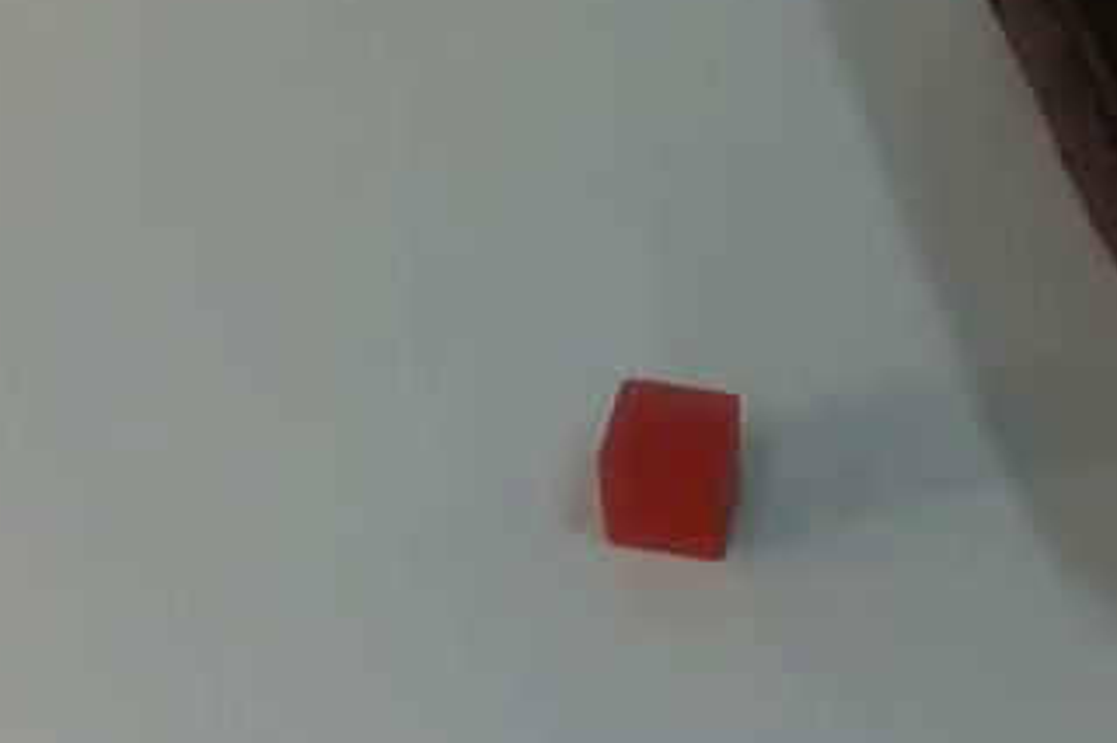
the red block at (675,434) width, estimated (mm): 31
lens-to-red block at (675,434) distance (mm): 480
